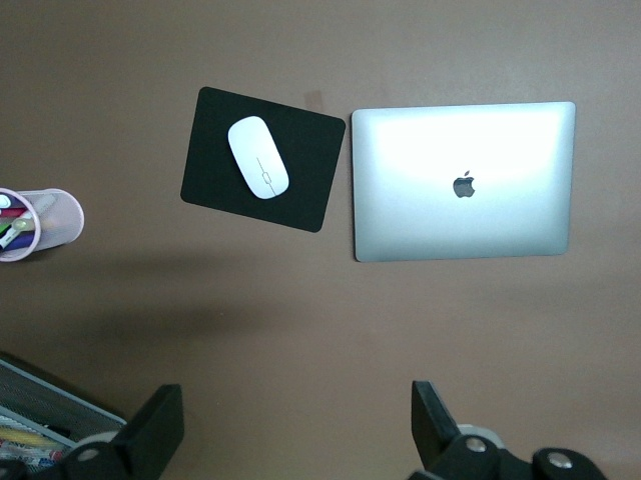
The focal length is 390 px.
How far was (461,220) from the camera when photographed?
54.4cm

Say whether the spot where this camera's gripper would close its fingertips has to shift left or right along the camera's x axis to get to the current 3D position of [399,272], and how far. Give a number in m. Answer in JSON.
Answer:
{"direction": "right", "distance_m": 0.120}

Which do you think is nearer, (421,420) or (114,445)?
(114,445)

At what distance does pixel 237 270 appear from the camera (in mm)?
566

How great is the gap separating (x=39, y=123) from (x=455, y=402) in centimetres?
72.9

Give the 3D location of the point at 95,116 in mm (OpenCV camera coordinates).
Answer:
(-316, -177, 533)

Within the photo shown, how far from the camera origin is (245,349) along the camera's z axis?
1.919 feet

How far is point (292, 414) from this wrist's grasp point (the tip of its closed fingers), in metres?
0.483

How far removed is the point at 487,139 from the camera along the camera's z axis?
527mm

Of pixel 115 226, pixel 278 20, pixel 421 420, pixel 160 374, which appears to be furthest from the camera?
pixel 160 374

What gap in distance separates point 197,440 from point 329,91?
0.565 metres

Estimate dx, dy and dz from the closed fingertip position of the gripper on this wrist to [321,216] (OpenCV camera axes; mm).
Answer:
(7, -102, 388)

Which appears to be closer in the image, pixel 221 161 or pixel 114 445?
pixel 114 445

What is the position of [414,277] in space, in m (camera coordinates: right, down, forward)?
(0.131, 0.048, 0.564)

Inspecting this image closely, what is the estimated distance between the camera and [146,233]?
0.558 m

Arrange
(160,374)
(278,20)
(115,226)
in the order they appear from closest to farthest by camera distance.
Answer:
(278,20) → (115,226) → (160,374)

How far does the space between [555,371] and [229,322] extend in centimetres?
49.8

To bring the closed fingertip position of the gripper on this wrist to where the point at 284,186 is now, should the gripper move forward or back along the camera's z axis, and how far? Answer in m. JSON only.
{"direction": "forward", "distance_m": 0.368}

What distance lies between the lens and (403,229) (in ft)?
1.796

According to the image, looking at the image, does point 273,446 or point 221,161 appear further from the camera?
point 273,446

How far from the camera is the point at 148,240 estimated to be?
560 mm

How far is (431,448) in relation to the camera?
0.120 metres

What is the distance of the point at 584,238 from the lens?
0.552m

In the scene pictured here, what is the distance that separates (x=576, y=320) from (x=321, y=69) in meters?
0.518

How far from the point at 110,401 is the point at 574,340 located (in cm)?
71.7

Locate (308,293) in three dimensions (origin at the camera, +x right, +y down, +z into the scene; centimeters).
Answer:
(-2.2, 7.2, 57.0)

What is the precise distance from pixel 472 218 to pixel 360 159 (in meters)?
0.178
